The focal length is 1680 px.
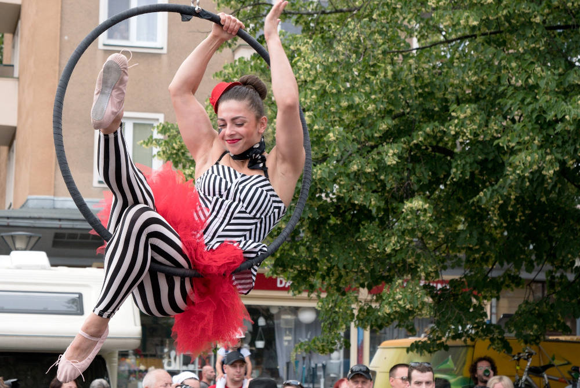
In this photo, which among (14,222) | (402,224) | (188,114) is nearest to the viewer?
(188,114)

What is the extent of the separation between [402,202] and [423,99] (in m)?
1.44

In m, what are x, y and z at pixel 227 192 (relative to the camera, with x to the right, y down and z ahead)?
(-0.36, -0.01, 9.67)

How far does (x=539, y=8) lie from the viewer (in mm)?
19077

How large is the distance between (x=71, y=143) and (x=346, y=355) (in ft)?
25.0

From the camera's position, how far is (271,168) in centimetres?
1013

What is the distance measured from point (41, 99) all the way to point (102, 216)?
77.6 ft

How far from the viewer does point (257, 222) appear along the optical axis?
9770 millimetres

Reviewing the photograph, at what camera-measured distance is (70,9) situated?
3342 cm

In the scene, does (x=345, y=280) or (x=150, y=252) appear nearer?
(x=150, y=252)

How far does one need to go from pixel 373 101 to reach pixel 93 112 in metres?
12.7

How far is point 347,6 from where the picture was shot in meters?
23.9

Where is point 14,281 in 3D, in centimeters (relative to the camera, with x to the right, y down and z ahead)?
(-274, 88, 1677)

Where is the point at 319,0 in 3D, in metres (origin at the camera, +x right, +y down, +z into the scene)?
(0.42, -2.75, 23.96)

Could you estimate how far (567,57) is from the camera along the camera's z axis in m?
20.0

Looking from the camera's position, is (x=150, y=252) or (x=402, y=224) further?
(x=402, y=224)

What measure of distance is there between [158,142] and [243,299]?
42.5 feet

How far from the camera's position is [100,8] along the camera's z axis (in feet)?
110

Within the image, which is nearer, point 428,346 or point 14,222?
point 428,346

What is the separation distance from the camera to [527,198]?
2175 cm

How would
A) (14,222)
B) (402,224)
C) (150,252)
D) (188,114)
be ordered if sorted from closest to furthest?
1. (150,252)
2. (188,114)
3. (402,224)
4. (14,222)

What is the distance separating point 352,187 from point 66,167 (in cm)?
1252

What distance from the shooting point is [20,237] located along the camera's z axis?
890 inches
